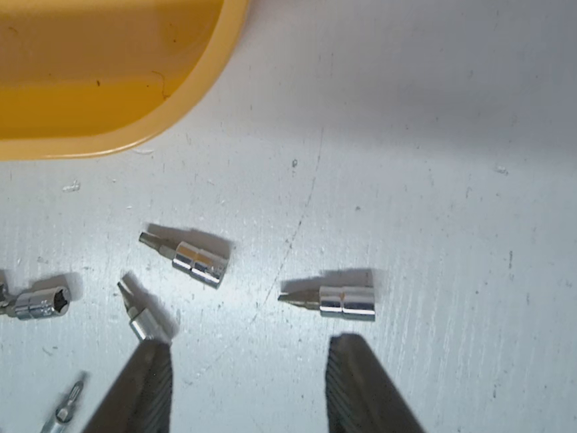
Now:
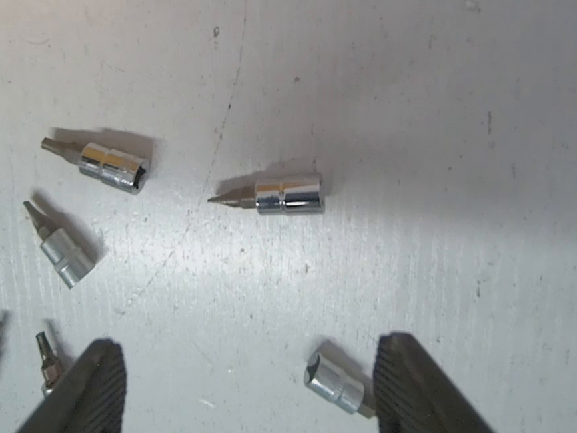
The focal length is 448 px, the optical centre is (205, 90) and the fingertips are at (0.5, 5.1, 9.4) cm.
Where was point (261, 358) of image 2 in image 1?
out of view
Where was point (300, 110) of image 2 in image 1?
[358, 232]
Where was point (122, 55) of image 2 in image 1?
[213, 172]
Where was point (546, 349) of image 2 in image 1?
out of view
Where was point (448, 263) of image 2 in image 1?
[471, 368]
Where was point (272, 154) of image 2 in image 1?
[332, 264]
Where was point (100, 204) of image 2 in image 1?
[180, 289]
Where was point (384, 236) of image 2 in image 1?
[420, 341]
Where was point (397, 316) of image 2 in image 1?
[426, 406]
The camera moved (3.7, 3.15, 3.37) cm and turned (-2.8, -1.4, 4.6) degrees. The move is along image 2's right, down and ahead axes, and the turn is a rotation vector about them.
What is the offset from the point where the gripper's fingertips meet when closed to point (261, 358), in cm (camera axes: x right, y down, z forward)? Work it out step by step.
In image 1: out of view, so can't triangulate
Depth ≈ 15.2 cm
Right of the camera ≈ 1.9 cm
Down from the camera ≈ 8.5 cm
Offset = (right, down, depth) - fingertips = (1.9, 8.5, 15.2) - (0.5, 5.1, 9.4) = (1.4, 3.4, 5.8) cm
Between the fingers? no
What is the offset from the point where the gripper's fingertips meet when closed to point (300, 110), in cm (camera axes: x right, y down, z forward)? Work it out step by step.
In image 1: (358, 232)
Lens distortion: small, but non-square pixels can throw off triangulation
Depth ≈ 13.9 cm
Right of the camera = (x - centre x) × depth / focal length = (300 - 205) × 13.9 / 448 = 2.9 cm
Down from the camera = (y - centre y) × depth / focal length = (110 - 90) × 13.9 / 448 = 0.6 cm
Offset = (right, down, depth) - fingertips = (2.9, 0.6, 13.9) - (0.5, 5.1, 9.4) = (2.4, -4.5, 4.5) cm
Between the fingers? no
